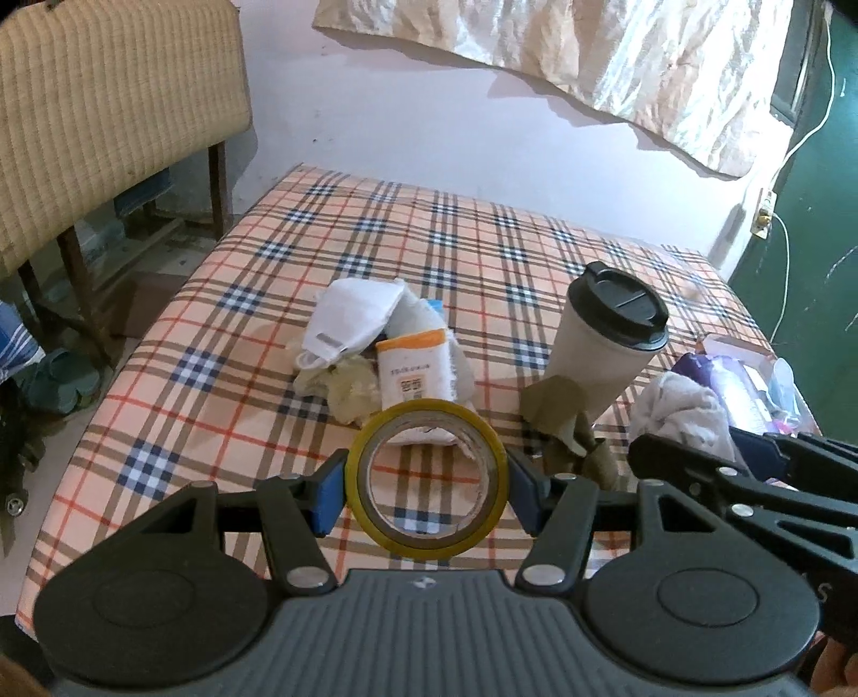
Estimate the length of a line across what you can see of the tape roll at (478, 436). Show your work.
Real size ≈ 5.5 cm
Edge pixels: (420, 399), (433, 559)
Apparent size = √((433 − 420)² + (559 − 399)²) = 161 px
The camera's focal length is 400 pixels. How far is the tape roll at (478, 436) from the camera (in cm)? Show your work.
Depth = focal length × real size / apparent size = 400 × 5.5 / 161 = 13.7 cm
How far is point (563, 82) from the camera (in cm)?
78.1
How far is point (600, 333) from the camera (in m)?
0.26
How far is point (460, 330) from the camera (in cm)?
40.2
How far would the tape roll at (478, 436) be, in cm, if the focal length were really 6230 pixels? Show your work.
Depth = focal length × real size / apparent size = 6230 × 5.5 / 161 = 212.8 cm
